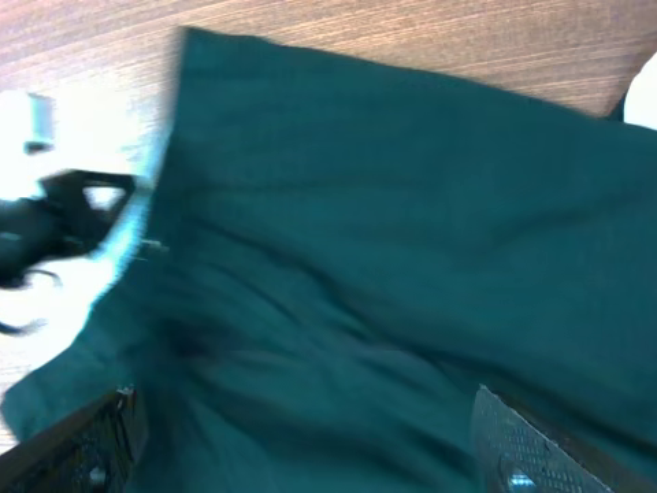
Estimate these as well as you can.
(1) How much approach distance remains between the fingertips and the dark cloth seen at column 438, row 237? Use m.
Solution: 0.255 m in the pointing direction.
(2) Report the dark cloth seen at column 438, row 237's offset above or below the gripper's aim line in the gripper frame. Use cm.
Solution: The up/down move of the end effector in its own frame that lines it up with the dark cloth seen at column 438, row 237 is 7.1 cm down.
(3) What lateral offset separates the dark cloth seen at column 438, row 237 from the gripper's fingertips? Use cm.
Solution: 10.3 cm to the right to line up with the dark cloth seen at column 438, row 237.
